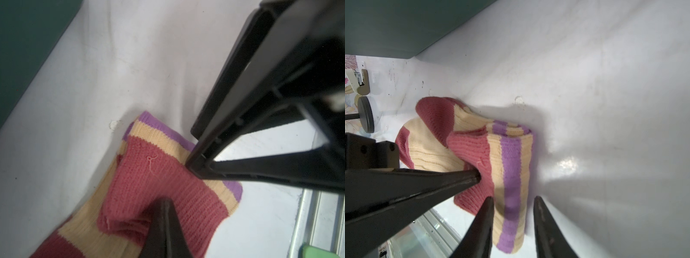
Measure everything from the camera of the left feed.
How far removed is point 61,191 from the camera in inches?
3.79

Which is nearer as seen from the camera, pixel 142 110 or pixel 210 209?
pixel 210 209

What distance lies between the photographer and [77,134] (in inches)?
4.08

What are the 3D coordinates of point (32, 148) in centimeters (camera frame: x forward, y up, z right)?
(9.6, -1.3, -9.7)

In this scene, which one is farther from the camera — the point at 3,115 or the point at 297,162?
the point at 3,115

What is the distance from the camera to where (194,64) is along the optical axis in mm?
137

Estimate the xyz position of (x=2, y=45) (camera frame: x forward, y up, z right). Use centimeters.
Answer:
(7.1, 4.1, -9.0)

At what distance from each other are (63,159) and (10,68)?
0.199 ft

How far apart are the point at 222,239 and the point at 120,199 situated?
0.090 meters

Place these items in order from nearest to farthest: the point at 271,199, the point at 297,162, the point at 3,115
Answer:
the point at 297,162, the point at 3,115, the point at 271,199

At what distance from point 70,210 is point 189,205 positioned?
8.1 centimetres

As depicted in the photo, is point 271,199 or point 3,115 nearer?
point 3,115

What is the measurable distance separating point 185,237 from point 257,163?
60mm

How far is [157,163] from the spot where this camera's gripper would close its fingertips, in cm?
2.9

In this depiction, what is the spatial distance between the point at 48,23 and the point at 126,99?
6.9cm

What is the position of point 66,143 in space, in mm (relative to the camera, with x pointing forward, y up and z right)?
(101, -10, -77)

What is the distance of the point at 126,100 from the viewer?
11.6cm

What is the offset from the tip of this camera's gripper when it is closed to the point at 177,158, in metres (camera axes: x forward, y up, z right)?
(0.000, 0.031, 0.009)

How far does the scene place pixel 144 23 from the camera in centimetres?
13.1

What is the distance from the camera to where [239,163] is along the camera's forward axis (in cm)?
7.7

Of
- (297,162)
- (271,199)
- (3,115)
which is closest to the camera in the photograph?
(297,162)

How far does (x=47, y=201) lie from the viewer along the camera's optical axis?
3.68 inches

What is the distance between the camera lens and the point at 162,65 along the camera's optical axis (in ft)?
0.423

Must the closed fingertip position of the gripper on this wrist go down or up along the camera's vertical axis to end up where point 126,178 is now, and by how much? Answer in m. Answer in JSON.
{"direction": "up", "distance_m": 0.022}

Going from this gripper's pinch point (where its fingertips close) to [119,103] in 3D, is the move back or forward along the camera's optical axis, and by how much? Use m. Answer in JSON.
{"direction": "forward", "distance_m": 0.019}

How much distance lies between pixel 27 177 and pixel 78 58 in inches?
3.47

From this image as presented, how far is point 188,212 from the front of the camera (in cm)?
9.4
